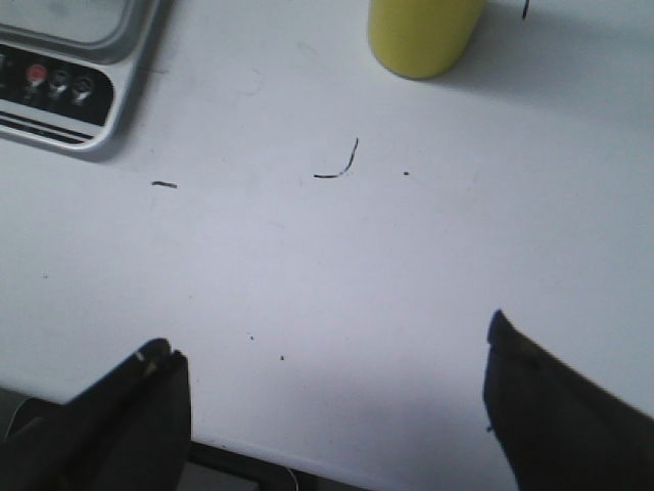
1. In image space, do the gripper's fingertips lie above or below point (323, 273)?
below
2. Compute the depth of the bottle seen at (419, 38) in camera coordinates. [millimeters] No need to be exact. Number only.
275
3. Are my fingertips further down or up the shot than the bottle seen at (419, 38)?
down
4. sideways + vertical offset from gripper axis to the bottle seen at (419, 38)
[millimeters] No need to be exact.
right 47 and up 74
